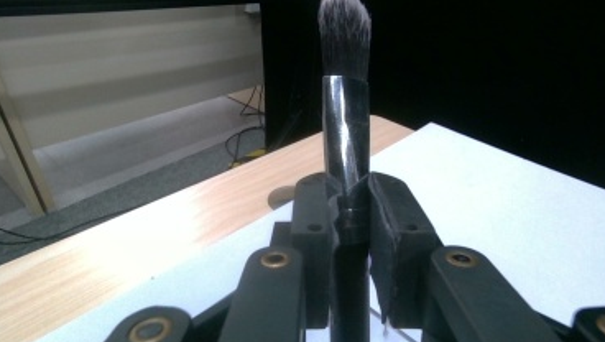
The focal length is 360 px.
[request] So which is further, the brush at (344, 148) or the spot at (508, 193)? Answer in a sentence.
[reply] Between the brush at (344, 148) and the spot at (508, 193), the one lying at greater depth is the spot at (508, 193).
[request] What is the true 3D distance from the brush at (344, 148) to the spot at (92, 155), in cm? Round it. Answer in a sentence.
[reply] The spot at (92, 155) lies at a distance from the brush at (344, 148) of about 172 centimetres.
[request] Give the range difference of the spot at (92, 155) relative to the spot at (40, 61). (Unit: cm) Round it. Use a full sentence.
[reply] The distance from the camera to the spot at (92, 155) minus the distance to the spot at (40, 61) comes out to 46 centimetres.
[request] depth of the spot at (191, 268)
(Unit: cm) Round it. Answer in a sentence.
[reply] The range from the camera to the spot at (191, 268) is 24 centimetres.
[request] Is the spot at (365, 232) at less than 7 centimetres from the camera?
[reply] no
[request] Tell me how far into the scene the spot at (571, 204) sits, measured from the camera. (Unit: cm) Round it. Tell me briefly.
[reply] The spot at (571, 204) is at a depth of 34 centimetres.
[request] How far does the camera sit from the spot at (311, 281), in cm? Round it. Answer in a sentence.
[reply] Relative to the camera, the spot at (311, 281) sits at a depth of 7 centimetres.
